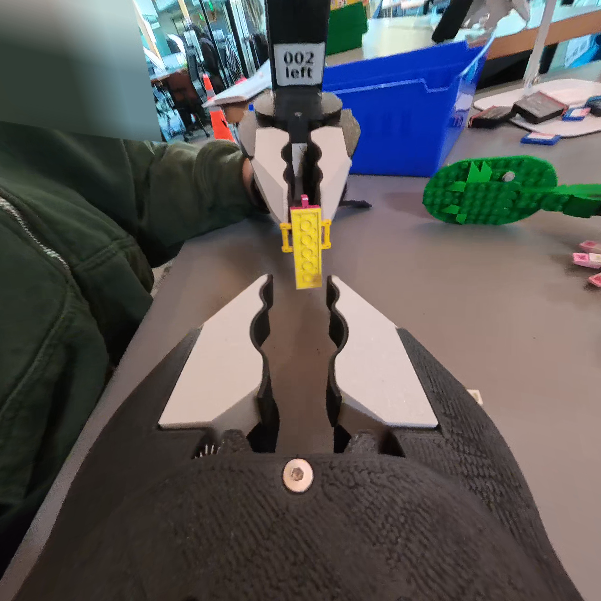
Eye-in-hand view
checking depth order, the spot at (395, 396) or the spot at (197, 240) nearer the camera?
Comparing the spot at (395, 396) and the spot at (197, 240), the smaller distance from the camera belongs to the spot at (395, 396).

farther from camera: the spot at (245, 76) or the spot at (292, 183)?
Ranking the spot at (245, 76) and the spot at (292, 183) by depth, the farther comes out as the spot at (245, 76).

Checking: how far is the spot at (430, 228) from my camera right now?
From the lens, the spot at (430, 228) is about 259 mm away.

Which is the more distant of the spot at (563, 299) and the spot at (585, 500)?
Depth comparison of the spot at (563, 299) and the spot at (585, 500): the farther is the spot at (563, 299).

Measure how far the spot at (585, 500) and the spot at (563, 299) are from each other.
The spot at (563, 299) lies at a distance from the spot at (585, 500) of about 125 mm.

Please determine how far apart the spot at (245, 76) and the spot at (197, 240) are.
The distance of the spot at (245, 76) from the spot at (197, 240) is about 1501 mm.

